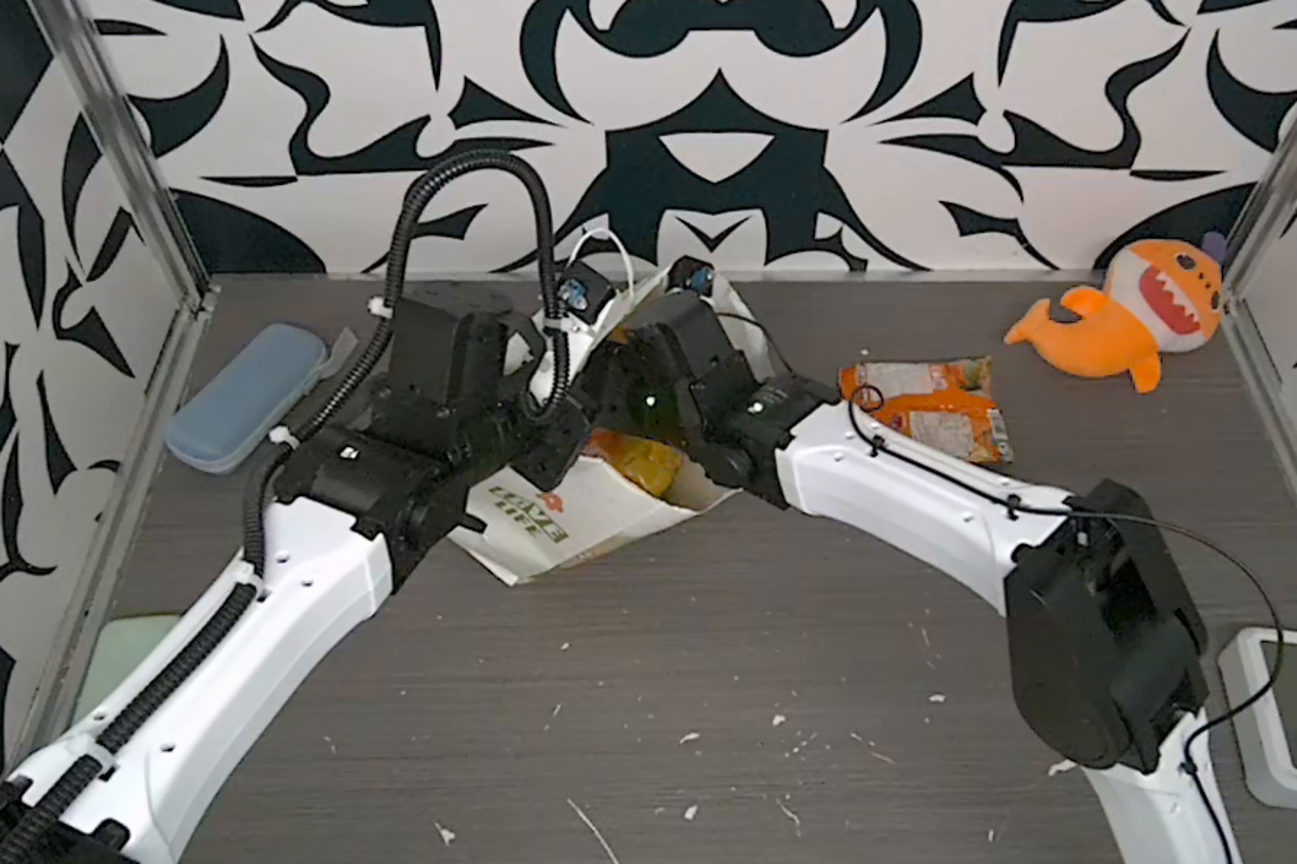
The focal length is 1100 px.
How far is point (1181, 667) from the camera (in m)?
0.581
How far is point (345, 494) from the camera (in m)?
0.546
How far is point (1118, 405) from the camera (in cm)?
112.5
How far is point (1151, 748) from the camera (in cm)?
57.0
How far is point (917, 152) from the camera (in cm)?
116.6
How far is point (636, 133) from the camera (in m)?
1.148
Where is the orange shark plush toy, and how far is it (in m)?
(1165, 294), 1.112 m
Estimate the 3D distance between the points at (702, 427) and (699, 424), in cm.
0.3
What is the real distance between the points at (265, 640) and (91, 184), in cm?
78.8
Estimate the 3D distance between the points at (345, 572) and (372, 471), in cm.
6.2
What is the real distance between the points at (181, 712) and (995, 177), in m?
0.988
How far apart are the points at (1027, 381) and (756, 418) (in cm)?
53.6
